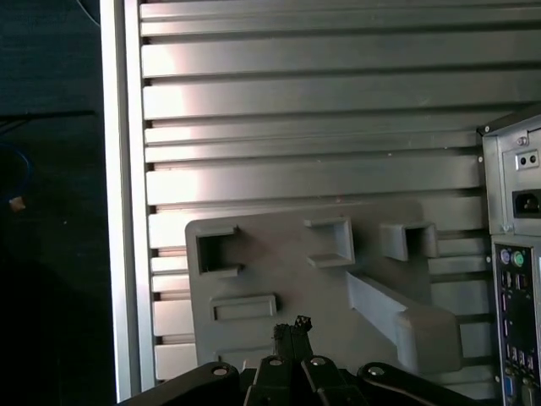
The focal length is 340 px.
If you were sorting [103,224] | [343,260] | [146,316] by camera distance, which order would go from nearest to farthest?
1. [343,260]
2. [146,316]
3. [103,224]

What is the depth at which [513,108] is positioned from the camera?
1.039 feet

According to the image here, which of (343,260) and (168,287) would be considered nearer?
(343,260)

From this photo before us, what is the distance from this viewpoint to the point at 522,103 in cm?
31.7

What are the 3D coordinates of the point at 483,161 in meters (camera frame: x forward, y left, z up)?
(0.310, -0.200, 0.043)

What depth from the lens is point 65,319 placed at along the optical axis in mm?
1123

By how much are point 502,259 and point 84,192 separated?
1193mm

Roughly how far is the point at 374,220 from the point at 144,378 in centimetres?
25.4

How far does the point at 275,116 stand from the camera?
31.3 cm

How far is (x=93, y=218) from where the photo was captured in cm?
113.3

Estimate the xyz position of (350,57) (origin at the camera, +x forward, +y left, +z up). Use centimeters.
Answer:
(31.5, -7.7, 14.2)

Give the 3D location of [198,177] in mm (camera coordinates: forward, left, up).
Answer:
(309, 65, 28)

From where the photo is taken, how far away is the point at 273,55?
1.030 feet

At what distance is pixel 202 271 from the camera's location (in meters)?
0.264

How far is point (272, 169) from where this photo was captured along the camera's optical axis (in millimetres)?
310

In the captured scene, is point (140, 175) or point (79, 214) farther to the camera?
point (79, 214)

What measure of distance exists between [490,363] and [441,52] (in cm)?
29.6

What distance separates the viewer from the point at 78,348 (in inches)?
44.02

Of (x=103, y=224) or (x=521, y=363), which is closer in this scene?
(x=521, y=363)

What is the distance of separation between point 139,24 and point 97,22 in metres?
1.106

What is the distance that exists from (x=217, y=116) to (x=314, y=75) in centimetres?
9.9

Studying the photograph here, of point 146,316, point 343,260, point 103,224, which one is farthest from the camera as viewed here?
point 103,224

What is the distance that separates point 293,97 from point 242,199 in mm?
106
